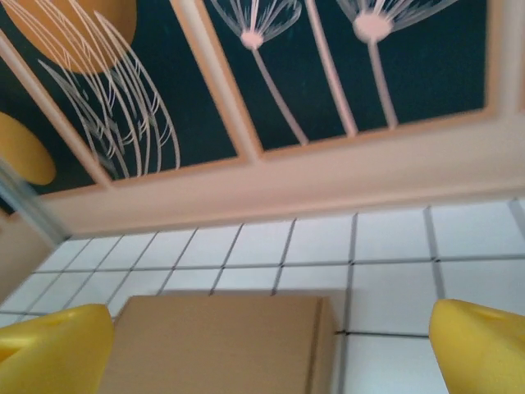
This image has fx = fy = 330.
(1) The box at <221, 341> — depth? In inches, please.
Solution: About 13.6 inches from the camera.
(2) Give the two-axis move, ignoring depth, that centers the gripper on the box at <221, 341>. In inches, please.
Solution: I'd say 1.8 inches left and 8.5 inches down.
